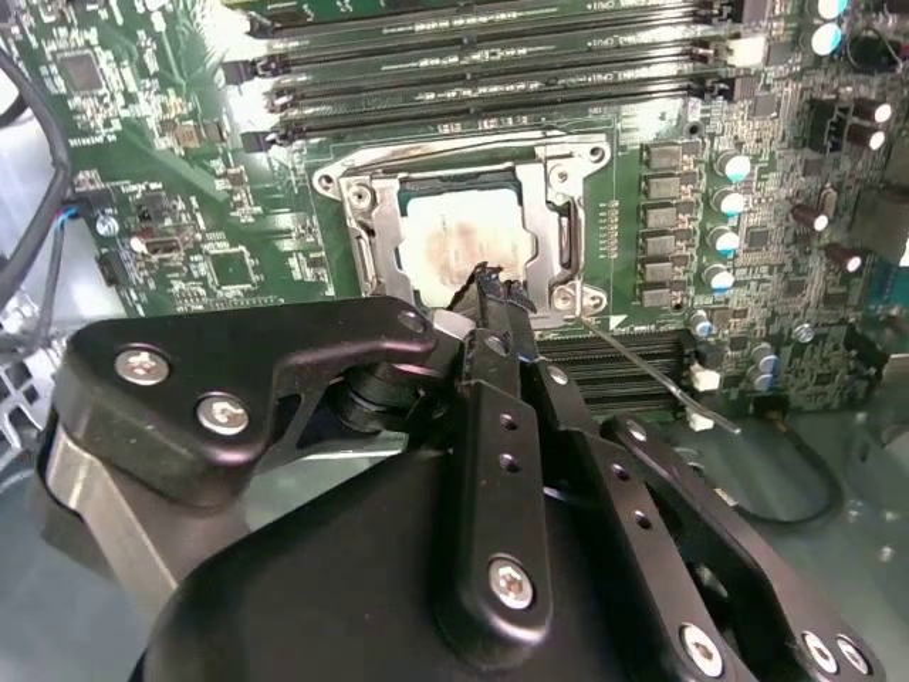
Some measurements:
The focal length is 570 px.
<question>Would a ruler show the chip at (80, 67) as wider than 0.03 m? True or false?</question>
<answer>false</answer>
